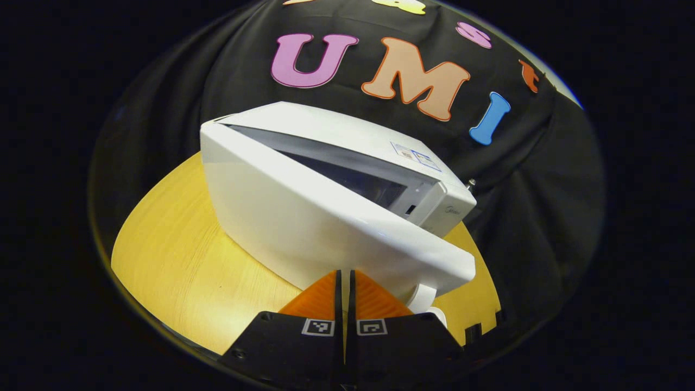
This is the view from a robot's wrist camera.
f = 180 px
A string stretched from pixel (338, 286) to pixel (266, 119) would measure 25.2 cm.
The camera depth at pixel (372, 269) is 12.8 cm.
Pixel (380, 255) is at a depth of 11.6 cm.
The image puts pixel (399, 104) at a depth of 47.8 cm.
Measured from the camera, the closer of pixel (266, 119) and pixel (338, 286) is pixel (338, 286).
